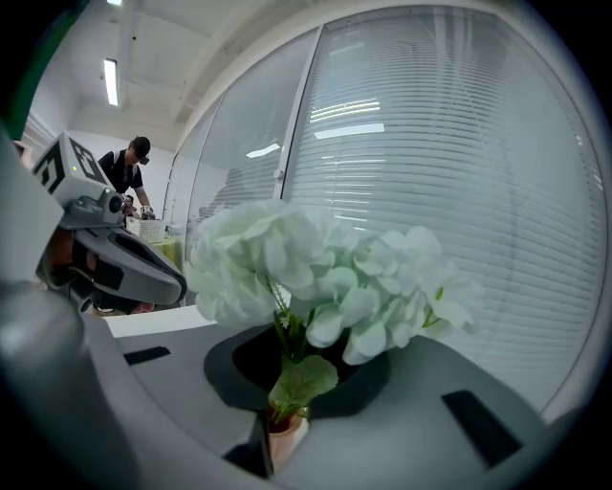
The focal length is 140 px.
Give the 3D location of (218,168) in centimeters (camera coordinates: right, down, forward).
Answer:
(-52.5, -44.2, 76.2)

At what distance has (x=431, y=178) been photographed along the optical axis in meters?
0.232

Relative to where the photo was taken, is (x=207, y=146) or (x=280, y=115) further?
(x=207, y=146)

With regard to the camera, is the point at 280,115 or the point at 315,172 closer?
the point at 315,172

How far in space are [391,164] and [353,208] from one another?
0.457 feet

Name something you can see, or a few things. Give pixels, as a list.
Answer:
- pink vase (285, 435)

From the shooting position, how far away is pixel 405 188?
0.265 m

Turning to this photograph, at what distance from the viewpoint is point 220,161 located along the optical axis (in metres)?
0.757

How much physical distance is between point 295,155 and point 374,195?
0.291m

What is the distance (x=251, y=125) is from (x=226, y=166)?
26.0 cm

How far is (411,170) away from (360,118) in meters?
0.216

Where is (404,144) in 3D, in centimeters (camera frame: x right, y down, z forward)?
(23.8, -22.7, 26.0)

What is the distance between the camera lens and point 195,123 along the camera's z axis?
1.660m

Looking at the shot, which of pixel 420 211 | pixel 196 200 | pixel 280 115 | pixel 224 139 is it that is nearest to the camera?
pixel 420 211

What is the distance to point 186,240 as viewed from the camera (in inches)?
42.30

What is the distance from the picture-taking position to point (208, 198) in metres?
0.806

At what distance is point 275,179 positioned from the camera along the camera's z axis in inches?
17.43

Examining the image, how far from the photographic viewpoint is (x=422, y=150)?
9.41 inches
